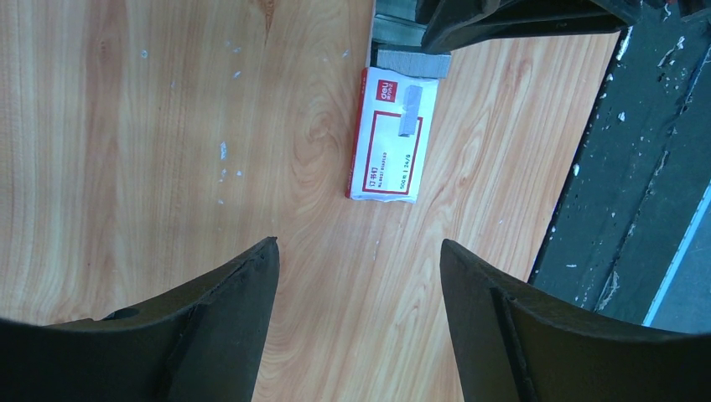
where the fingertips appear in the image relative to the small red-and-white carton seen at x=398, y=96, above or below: below
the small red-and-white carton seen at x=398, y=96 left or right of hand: right
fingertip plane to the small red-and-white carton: 77 mm
